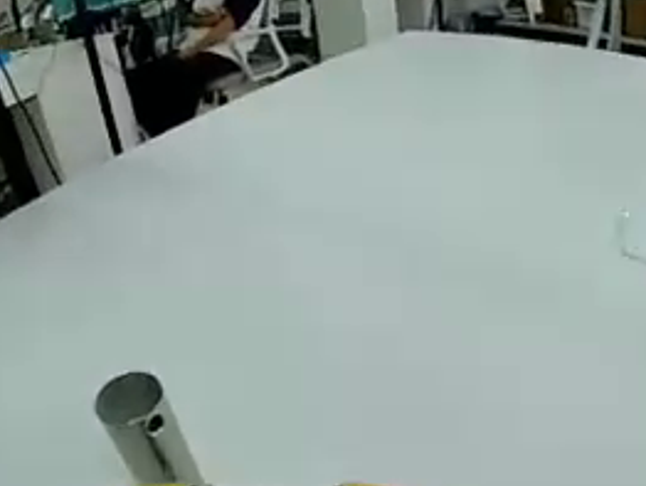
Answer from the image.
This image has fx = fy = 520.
Prompt: Say the depth of pixel (482, 6). Roughly is fine. Spell it out.
Response: three thousand six hundred fifteen millimetres

Prompt: Say the depth of pixel (388, 329). Roughly is fine. Spell it out.
Response: two hundred thirty-seven millimetres

Prompt: Say the depth of pixel (154, 391). Roughly is fine. Spell it out.
Response: one hundred twenty-nine millimetres

Prompt: Say the depth of pixel (605, 191). Roughly is fine. Spell it out.
Response: three hundred thirty millimetres

Prompt: Say the depth of pixel (237, 40). Roughly is fine. Spell it out.
Response: two thousand one hundred ninety millimetres

Prompt: Say the depth of pixel (43, 272). Roughly is fine. Spell it out.
Response: three hundred twelve millimetres

Prompt: Tell me the distance between the camera and pixel (627, 472). Roughly is fine. Spell it out.
Response: one hundred fifty-four millimetres

